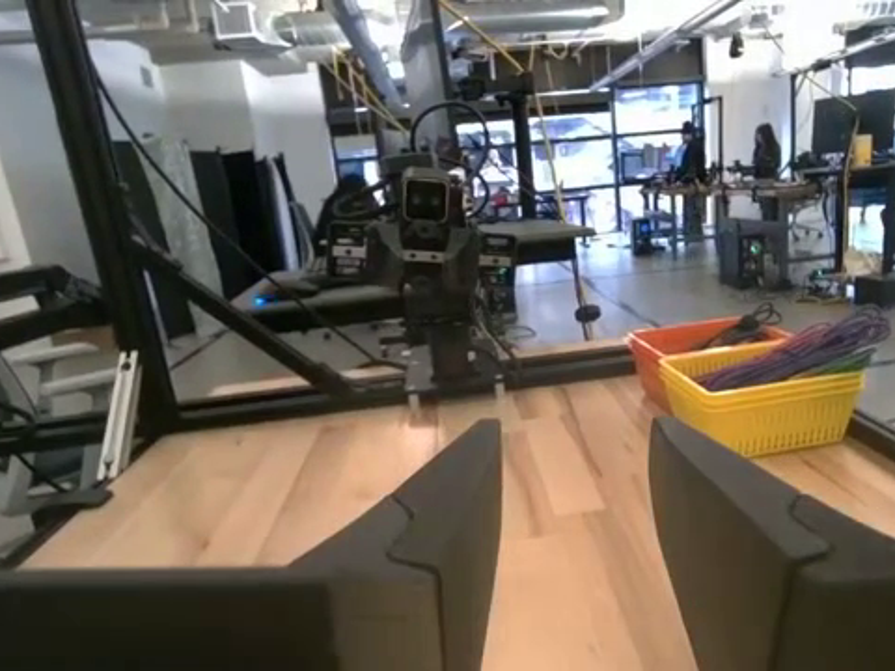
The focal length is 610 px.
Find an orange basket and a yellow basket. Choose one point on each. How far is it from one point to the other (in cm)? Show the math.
Orange basket: pixel (679, 334), depth: about 72.2 cm
Yellow basket: pixel (785, 416), depth: about 52.4 cm
Gap across the image: about 8.4 cm
Depth gap = 72.2 - 52.4 = 19.8 cm
Straight-line distance = sqrt(gap across the image^2 + depth gap^2) = sqrt(8.4^2 + 19.8^2) = 21.5 cm
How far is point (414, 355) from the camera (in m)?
0.852
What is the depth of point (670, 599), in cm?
37.5
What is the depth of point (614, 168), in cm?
506.6
